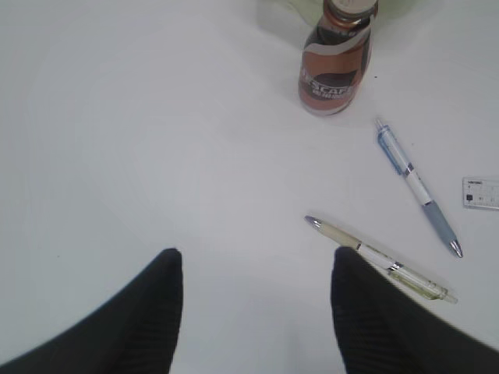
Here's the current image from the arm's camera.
Question: Must the end effector translate rightward to align with the blue-grey pen at (387, 140)?
[A] Yes
[B] No
Answer: A

Question: Must the end effector translate rightward to align with the ruler at (480, 191)?
[A] Yes
[B] No
Answer: A

Question: What's the camera depth reading for the blue-grey pen at (387, 140)?
[A] 37.1 centimeters
[B] 18.0 centimeters
Answer: A

Question: How far ahead of the fingertips is the ruler at (480, 191), measured along the gripper's pointing direction?
[A] 6.4 centimeters
[B] 12.3 centimeters
[C] 23.5 centimeters
Answer: C

